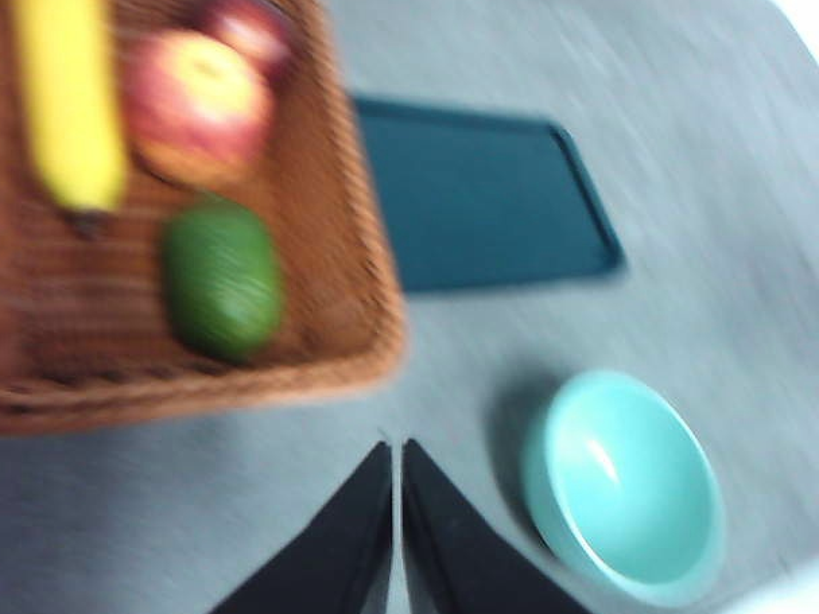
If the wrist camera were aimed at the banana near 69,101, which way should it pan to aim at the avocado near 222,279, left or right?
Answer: right
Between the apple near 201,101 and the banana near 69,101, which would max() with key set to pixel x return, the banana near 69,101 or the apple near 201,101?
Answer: the apple
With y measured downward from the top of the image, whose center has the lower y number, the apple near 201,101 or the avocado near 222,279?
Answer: the apple
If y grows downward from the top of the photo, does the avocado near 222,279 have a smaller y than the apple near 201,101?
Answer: no
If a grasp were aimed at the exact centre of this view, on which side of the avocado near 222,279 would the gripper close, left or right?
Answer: right
